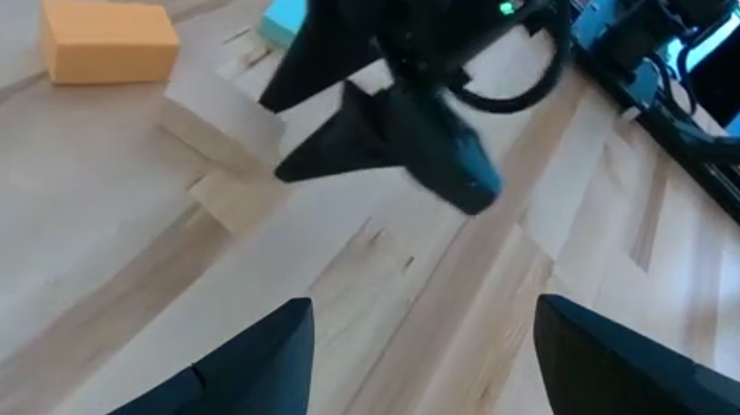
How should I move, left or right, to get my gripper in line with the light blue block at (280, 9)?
left
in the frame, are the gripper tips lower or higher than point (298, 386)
higher
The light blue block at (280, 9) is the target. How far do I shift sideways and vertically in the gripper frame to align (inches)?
left: 3.0 inches and up: 2.7 inches
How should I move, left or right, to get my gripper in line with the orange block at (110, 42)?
left
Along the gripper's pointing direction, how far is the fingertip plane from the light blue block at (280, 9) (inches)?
about 11.9 inches
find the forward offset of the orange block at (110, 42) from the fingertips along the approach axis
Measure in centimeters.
about 18.9 centimeters
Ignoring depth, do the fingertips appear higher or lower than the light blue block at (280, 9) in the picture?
lower
